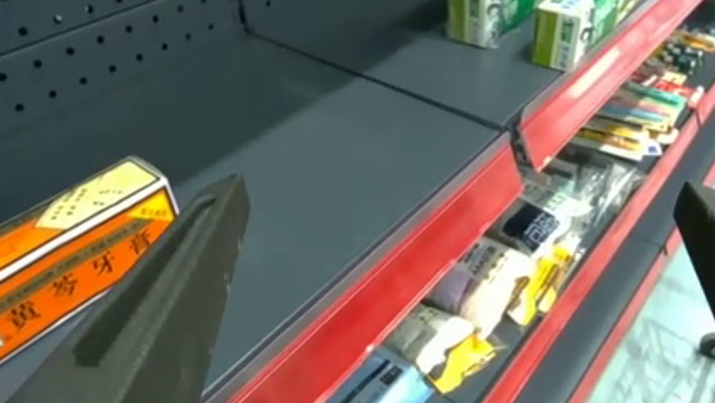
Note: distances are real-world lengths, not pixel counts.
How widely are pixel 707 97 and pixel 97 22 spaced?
47.20 inches

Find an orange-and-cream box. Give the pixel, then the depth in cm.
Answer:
[7,291], 28.4 cm

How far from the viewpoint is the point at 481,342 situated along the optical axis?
742mm

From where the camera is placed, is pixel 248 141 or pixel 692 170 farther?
pixel 692 170

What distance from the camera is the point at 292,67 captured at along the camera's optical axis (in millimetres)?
513

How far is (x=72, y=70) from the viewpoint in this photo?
0.484 m

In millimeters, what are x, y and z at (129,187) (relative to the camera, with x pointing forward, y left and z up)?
(315, 119, 7)

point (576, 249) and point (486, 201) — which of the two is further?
point (576, 249)

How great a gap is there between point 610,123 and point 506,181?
0.784 m

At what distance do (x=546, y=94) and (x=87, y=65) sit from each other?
0.372 m

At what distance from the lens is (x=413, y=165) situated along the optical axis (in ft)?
1.243

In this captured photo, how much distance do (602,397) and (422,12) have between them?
1014 mm

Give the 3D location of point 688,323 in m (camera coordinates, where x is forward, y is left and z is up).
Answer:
(1.315, -0.836, -0.309)

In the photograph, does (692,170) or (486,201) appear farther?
(692,170)

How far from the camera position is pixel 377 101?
1.482ft

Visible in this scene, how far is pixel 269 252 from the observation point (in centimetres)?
33.4

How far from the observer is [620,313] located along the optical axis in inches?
47.19

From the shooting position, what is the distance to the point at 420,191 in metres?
0.357
